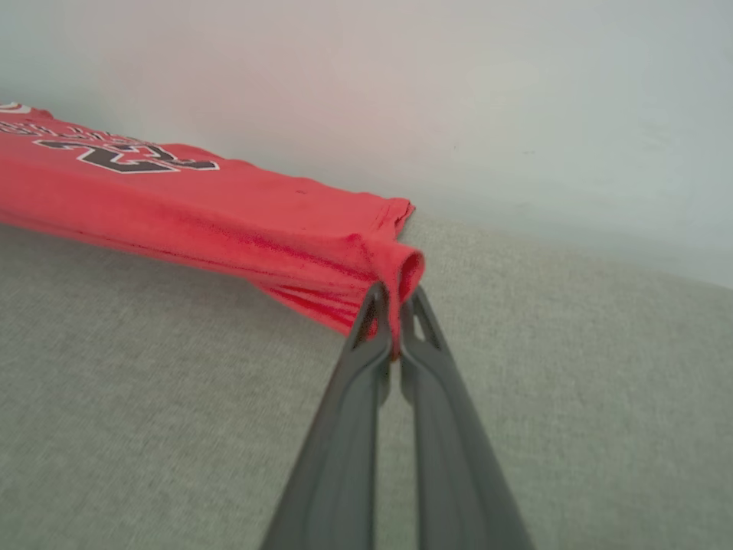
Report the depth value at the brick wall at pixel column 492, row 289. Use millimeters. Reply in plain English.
I'd need a view that shows the brick wall, and this one doesn't.
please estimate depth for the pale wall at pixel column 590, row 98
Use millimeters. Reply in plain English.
The pale wall at pixel column 590, row 98 has a depth from the camera of 298mm.
